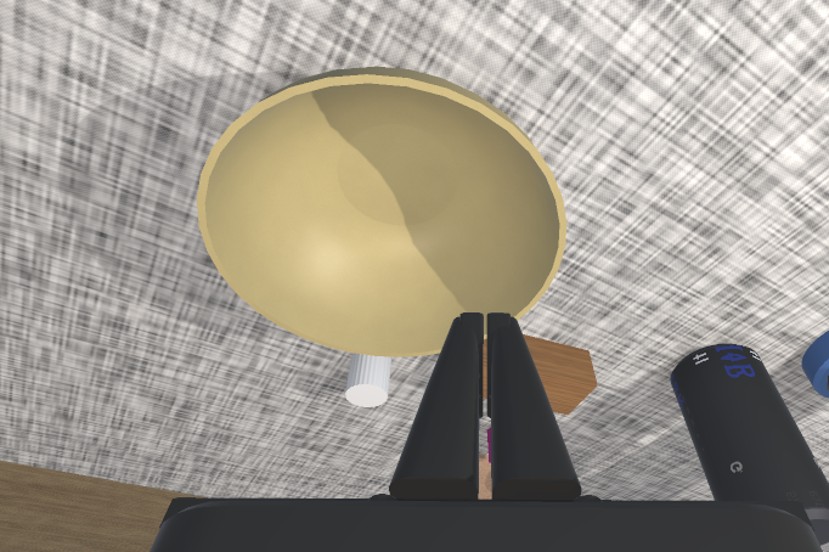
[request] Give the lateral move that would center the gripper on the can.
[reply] right: 6.5 in
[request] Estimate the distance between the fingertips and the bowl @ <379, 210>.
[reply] ~6.1 in
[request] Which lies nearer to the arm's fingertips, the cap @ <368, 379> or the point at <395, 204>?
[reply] the point at <395, 204>
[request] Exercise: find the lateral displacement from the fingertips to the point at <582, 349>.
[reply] right: 2.8 in
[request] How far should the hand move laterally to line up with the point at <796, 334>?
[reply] right: 8.9 in
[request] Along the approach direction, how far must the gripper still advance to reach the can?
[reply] ~3.2 in
